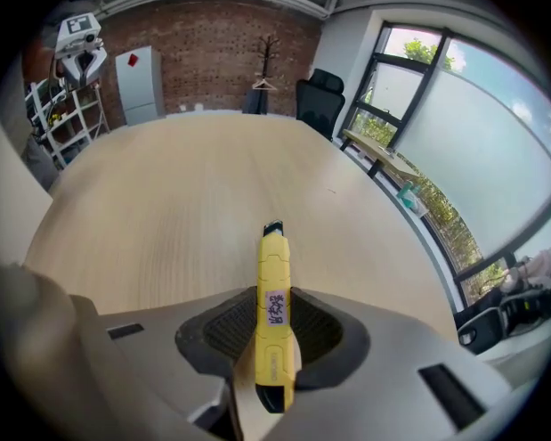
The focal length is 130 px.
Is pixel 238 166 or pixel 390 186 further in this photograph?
pixel 390 186

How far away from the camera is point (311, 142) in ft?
1.38

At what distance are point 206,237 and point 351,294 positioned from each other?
0.647ft

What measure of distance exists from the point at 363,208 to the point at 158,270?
373 mm

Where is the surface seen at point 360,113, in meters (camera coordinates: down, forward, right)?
(-1.698, 1.638, 1.350)

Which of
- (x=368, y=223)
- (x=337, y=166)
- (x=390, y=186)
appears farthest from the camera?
(x=390, y=186)

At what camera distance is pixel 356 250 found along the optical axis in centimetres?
19.4

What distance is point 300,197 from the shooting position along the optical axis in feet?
0.79

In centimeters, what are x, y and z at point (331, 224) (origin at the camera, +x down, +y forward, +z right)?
(0.7, 21.7, 9.3)

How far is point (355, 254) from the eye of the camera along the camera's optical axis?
0.622 ft

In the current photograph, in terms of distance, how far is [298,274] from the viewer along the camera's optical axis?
0.15 m

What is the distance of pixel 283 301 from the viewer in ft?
0.33

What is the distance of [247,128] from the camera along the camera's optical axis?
39.1 cm

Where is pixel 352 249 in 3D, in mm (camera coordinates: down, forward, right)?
(44, 194, 122)

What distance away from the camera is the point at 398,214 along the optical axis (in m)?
0.31

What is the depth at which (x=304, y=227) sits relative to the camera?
0.20 metres

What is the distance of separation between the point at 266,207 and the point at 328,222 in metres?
0.10

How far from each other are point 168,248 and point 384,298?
302 millimetres

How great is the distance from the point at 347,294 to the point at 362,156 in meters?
2.23

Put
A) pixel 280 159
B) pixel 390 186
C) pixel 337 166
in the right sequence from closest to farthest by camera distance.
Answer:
1. pixel 280 159
2. pixel 337 166
3. pixel 390 186

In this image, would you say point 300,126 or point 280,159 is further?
point 300,126

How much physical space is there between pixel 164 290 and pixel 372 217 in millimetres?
370
